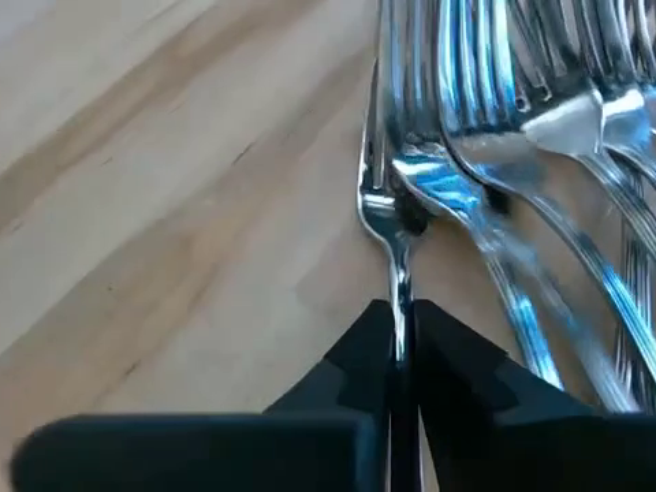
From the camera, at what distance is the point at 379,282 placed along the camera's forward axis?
4.57 inches

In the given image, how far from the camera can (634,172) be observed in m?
0.127

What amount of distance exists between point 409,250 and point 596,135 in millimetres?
70

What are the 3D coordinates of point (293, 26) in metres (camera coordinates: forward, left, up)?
(0.151, 0.011, 0.074)

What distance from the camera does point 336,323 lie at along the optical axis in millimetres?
112

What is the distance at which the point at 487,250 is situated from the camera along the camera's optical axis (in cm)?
11.5

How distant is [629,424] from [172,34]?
0.162 m

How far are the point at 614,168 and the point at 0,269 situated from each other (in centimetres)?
17.2

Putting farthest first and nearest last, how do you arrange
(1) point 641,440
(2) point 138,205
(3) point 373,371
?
1. (2) point 138,205
2. (3) point 373,371
3. (1) point 641,440

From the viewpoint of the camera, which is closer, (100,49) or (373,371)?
(373,371)

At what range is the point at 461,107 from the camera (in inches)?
5.28

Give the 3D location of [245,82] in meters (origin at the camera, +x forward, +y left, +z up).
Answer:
(0.142, 0.026, 0.051)

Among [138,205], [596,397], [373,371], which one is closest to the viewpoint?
[373,371]

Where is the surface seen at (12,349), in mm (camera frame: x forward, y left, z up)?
(112, 75, -25)

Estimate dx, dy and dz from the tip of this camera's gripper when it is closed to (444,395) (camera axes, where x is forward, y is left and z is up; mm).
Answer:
(-34, -1, -6)

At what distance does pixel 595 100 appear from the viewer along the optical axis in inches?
5.17

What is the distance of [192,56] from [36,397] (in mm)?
107

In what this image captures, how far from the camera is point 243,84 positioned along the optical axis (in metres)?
0.142

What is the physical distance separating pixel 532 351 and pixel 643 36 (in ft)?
0.374

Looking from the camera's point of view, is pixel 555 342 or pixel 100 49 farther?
pixel 100 49

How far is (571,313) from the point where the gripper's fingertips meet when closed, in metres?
0.045

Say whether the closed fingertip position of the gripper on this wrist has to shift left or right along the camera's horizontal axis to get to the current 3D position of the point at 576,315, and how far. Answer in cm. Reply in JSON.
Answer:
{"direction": "right", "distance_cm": 4.6}

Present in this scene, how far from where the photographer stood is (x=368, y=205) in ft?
0.407

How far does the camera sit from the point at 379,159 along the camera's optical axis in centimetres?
12.9

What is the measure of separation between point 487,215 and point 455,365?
0.214 ft

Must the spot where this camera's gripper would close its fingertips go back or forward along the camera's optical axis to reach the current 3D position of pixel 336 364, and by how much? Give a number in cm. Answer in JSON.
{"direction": "back", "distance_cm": 3.7}

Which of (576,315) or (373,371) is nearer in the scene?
(373,371)
